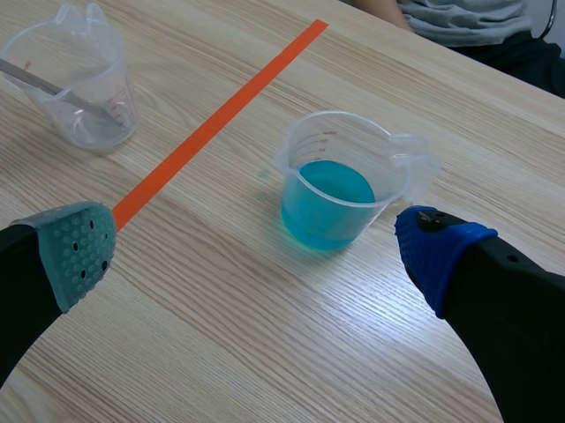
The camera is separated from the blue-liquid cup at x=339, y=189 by 12.3 in.
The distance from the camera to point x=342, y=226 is 10.1 in.
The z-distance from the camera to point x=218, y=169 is 13.3 in.
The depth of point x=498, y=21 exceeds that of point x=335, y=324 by 16.6 in.
